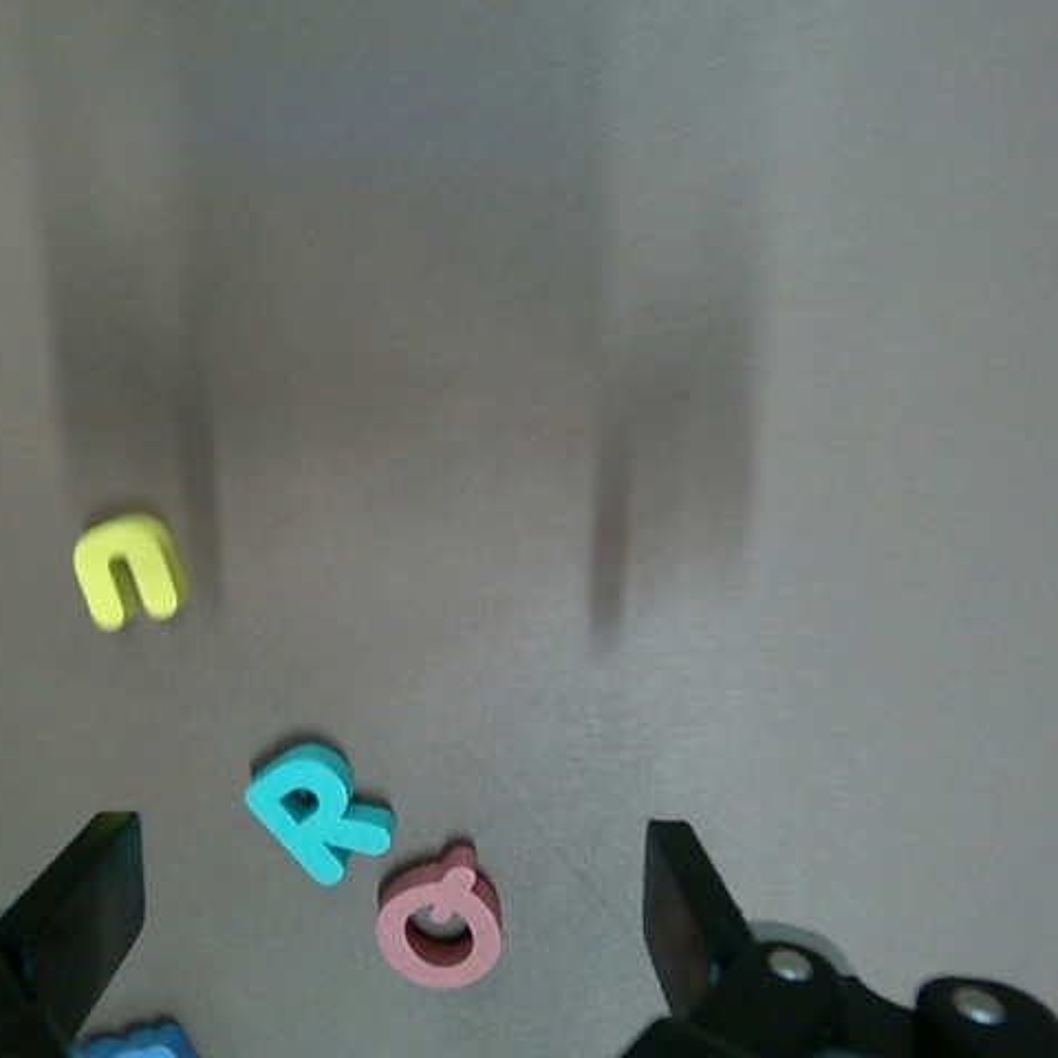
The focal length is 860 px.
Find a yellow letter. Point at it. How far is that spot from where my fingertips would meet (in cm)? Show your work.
Where the fingertips would meet: pixel (396, 861), depth: about 16.4 cm
Yellow letter: pixel (126, 556), depth: about 20.8 cm
Forward = object depth - fingertip depth = 20.8 - 16.4 = 4.4 cm
Right of the fingertips: about -6.8 cm
Down from the fingertips: about -5.8 cm
Straight-line distance = sqrt(forward^2 + right^2 + down^2) = sqrt(4.4^2 + (-6.8)^2 + (-5.8)^2) = 10.0 cm
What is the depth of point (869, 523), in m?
0.187
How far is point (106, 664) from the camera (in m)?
0.220
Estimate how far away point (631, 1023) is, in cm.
22.8
